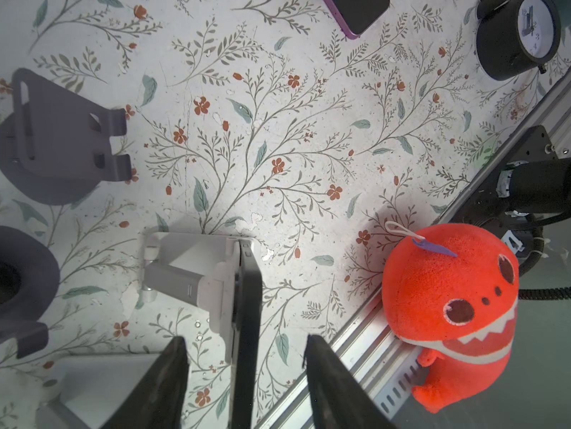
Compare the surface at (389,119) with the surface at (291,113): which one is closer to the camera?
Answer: surface at (291,113)
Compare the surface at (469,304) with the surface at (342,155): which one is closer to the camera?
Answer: surface at (469,304)
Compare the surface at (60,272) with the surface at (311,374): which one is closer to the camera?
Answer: surface at (311,374)
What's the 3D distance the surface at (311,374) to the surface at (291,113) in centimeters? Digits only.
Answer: 23.5
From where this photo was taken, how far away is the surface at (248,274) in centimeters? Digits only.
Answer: 10.1
